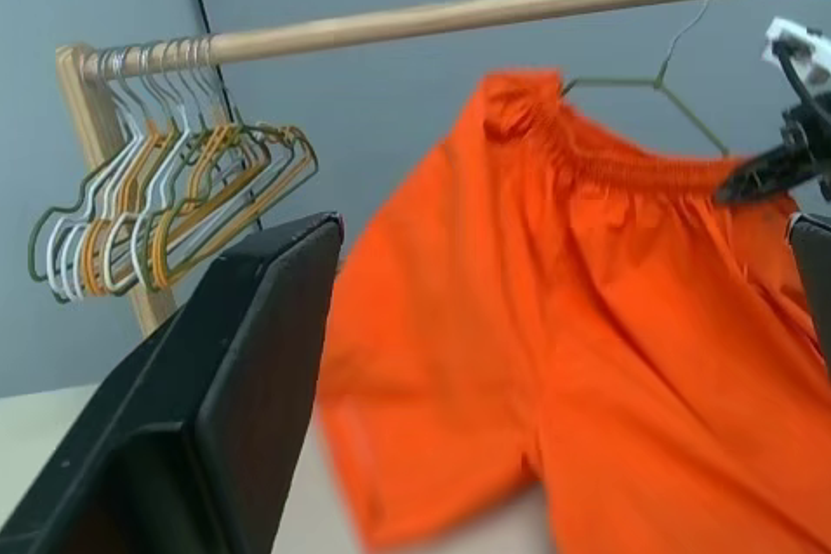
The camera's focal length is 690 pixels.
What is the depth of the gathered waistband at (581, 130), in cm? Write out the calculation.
Real size: about 17.8 cm
Endpoints: (484, 84), (704, 190)
Size in the image = sqrt((704 - 484)^2 + (190 - 84)^2) = 244 px
Distance from the camera = focal length * real size / size in the image = 690 * 17.8 / 244 = 50.3 cm
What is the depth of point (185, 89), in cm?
64.7
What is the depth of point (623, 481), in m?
0.41
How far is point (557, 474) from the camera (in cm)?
41.1
